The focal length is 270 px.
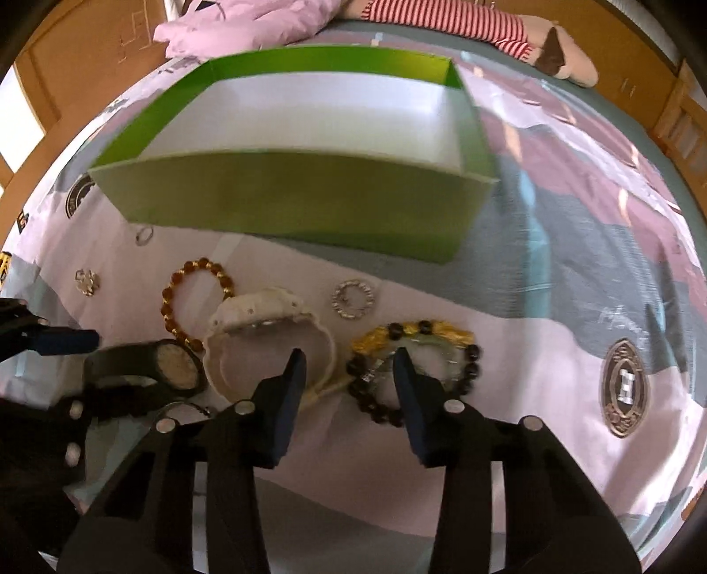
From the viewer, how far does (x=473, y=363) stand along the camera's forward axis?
13.1 centimetres

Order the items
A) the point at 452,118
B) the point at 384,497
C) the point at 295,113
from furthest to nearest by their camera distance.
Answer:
1. the point at 295,113
2. the point at 452,118
3. the point at 384,497

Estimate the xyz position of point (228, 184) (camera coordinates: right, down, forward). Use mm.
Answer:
(-64, -55, 127)

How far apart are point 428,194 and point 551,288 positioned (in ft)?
0.329

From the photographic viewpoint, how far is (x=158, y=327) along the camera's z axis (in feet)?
0.466

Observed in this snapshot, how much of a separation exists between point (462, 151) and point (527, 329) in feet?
0.384

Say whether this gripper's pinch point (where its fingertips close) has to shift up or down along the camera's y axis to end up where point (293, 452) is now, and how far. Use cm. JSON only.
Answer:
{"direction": "down", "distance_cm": 4.5}

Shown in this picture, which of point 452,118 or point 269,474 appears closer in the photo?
point 269,474

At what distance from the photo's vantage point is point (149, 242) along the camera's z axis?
17.0 cm

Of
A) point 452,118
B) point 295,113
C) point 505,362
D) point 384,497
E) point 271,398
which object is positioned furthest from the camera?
point 295,113

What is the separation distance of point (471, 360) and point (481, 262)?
65mm

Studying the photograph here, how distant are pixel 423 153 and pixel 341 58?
13.5cm

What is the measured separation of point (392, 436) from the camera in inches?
4.66

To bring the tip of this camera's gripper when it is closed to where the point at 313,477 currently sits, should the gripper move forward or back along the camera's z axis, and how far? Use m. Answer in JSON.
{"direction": "back", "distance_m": 0.020}

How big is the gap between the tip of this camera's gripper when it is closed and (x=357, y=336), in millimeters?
17

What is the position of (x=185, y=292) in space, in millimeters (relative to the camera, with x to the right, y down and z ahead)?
(-106, 3, 153)

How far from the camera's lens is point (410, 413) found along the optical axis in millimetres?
85

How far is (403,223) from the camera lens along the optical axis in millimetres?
135

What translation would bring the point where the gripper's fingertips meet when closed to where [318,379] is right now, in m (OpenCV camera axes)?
(-0.017, 0.010, 0.001)

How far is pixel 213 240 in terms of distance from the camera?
17.0cm

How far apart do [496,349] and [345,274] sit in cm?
9.8

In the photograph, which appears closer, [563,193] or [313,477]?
[313,477]

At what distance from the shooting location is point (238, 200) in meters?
0.139

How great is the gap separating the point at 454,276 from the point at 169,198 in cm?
18.9

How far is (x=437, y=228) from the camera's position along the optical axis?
13.3 centimetres

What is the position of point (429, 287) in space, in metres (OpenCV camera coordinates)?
(0.046, 0.000, 0.153)

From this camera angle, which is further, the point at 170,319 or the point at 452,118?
the point at 452,118
